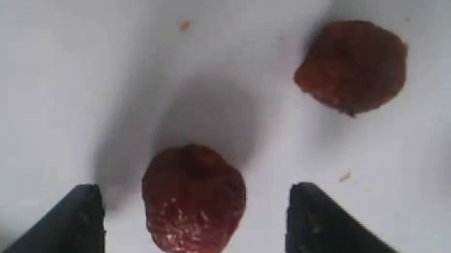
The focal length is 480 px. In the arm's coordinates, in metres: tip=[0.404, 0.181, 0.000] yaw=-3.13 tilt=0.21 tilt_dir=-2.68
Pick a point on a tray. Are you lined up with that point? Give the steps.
Tray: pixel (29, 18)
Spot straight below the gripper: (198, 220)
Gap right in the picture ≈ -0.039 m
Gap up in the picture ≈ 0.049 m
Picture right, in the arm's axes = (cos(yaw), sin(yaw)) = (cos(-3.13), sin(-3.13)) = (-1.000, -0.012)
Picture up, in the arm's axes = (-sin(yaw), cos(yaw)) = (0.012, -1.000)
Move = gap right × picture right + gap up × picture up = -0.039 × (-1.000, -0.012) + 0.049 × (0.012, -1.000) = (0.040, -0.049) m
Goal = tip + move = (0.404, 0.181) + (0.040, -0.049) = (0.444, 0.132) m
Length of the move = √(0.040² + (-0.049)²) = 0.063 m
Lined up (within 0.02 m)? 0.063 ≥ 0.02, so no
